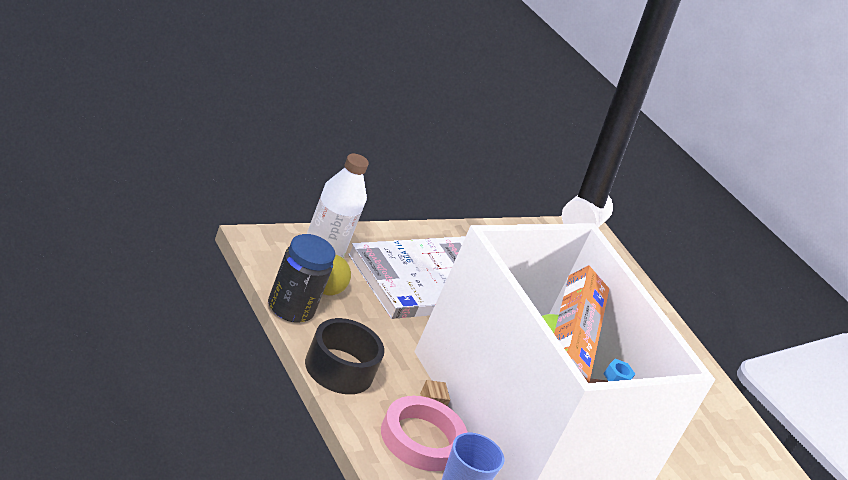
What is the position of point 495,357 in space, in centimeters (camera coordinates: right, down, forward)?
(8.9, 14.6, 195.5)

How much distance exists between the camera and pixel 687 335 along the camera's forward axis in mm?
2372

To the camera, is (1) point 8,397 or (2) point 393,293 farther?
(1) point 8,397

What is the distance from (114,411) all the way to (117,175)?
815 millimetres

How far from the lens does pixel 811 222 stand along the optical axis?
179.87 inches

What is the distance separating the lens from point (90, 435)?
10.148 ft

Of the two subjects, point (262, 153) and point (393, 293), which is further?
point (262, 153)

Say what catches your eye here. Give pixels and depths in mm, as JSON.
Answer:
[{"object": "jar", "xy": [302, 278], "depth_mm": 2029}, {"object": "box", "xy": [582, 317], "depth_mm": 1965}]

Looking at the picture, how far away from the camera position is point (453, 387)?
203.7 centimetres

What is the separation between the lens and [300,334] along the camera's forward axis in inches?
81.27

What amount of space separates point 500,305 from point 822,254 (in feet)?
9.245

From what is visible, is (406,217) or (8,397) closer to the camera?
(8,397)

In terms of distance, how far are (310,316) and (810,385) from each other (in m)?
1.517

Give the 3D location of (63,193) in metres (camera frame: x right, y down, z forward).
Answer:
(-0.843, -0.109, 3.672)

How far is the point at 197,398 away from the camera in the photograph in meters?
3.279

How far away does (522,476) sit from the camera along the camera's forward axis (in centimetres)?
191.1

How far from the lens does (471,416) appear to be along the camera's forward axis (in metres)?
2.003

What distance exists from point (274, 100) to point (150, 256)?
2.821 feet
